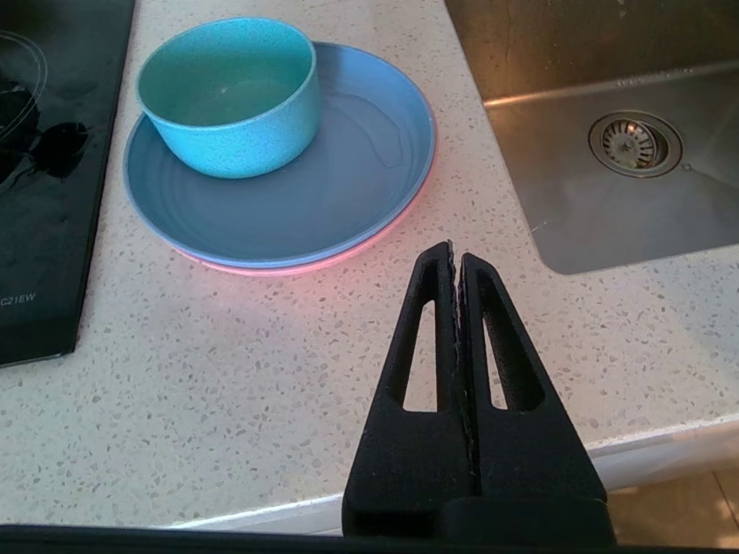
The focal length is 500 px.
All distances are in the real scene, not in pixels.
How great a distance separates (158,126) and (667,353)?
0.326 metres

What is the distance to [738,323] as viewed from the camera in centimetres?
26.5

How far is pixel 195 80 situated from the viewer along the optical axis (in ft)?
1.216

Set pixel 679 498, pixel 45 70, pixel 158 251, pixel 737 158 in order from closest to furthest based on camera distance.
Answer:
1. pixel 158 251
2. pixel 45 70
3. pixel 737 158
4. pixel 679 498

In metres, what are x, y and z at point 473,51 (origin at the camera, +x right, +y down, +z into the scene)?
(0.132, -0.286, 0.625)

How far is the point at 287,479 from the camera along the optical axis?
255mm

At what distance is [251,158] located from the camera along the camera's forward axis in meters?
0.334

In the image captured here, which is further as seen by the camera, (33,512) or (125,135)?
(125,135)

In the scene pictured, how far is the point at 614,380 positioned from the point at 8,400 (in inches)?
13.44

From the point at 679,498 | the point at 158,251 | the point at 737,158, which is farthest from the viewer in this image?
the point at 679,498

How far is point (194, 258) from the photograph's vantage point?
304mm

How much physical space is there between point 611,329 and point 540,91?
522mm

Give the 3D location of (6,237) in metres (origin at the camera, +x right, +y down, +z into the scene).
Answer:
(-0.250, -0.027, 0.361)

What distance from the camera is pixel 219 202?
347 mm

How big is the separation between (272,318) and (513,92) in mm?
543

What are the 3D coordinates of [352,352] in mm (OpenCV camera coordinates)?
(-9, 43, 287)

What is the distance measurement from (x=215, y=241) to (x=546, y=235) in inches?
15.27

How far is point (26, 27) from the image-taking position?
49.1 centimetres

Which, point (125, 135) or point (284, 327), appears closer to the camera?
point (284, 327)

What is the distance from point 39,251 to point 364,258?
0.222m

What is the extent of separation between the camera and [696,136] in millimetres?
630

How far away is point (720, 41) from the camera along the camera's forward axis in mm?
662

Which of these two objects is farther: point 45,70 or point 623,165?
point 623,165
